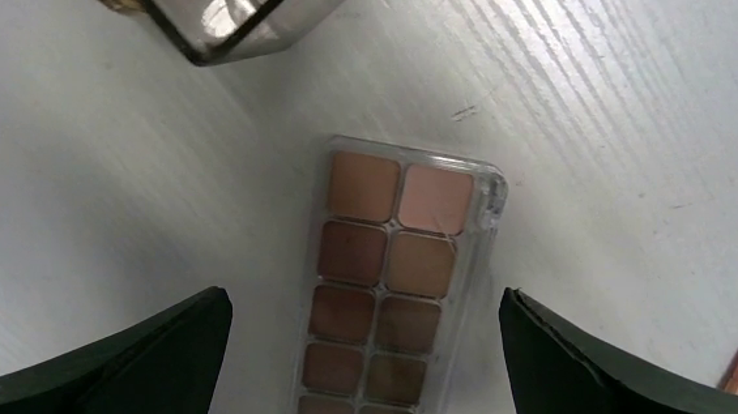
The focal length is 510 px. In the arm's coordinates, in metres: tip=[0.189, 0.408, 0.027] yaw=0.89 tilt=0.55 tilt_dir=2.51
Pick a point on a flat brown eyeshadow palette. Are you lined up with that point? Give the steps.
Flat brown eyeshadow palette: at (392, 323)
Going straight down, the gripper lands at: (366, 288)
Error right in the image ≈ 0.009 m
Error up in the image ≈ -0.012 m
Image right, in the arm's axes = (cos(yaw), sin(yaw)) = (cos(0.89), sin(0.89)) = (0.629, 0.777)
Image up, in the arm's axes = (-sin(yaw), cos(yaw)) = (-0.777, 0.629)
Move = error right × image right + error up × image up = 0.009 × (0.629, 0.777) + (-0.012) × (-0.777, 0.629) = (0.015, -0.001) m
Goal = tip + move = (0.189, 0.408) + (0.015, -0.001) = (0.204, 0.407) m
Length of the move = √(0.015² + (-0.001)²) = 0.015 m
Lined up (within 0.02 m)? 0.015 < 0.02, so yes
